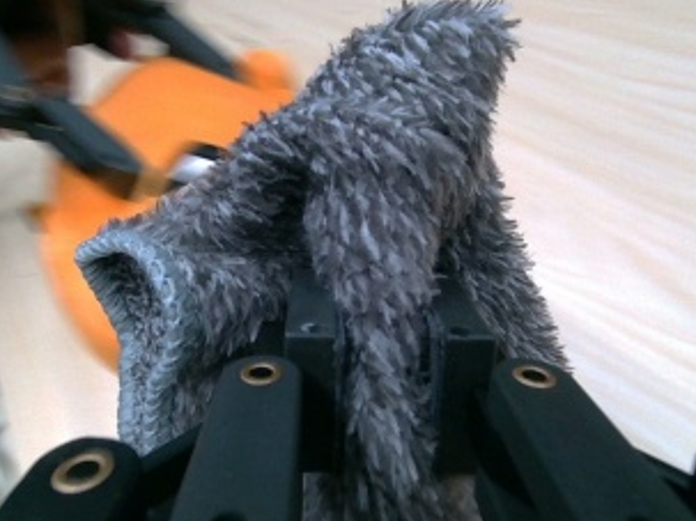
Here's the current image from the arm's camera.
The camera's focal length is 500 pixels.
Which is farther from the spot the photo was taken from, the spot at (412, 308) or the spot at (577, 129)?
spot at (577, 129)
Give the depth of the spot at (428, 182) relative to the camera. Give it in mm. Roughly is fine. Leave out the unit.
83
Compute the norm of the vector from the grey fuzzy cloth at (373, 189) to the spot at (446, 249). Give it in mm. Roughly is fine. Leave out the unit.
23
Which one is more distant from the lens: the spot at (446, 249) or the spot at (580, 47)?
spot at (580, 47)
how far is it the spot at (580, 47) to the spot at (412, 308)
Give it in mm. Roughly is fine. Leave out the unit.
312
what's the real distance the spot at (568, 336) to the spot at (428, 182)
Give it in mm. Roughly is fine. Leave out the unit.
138
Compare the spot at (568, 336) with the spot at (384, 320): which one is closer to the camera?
spot at (384, 320)
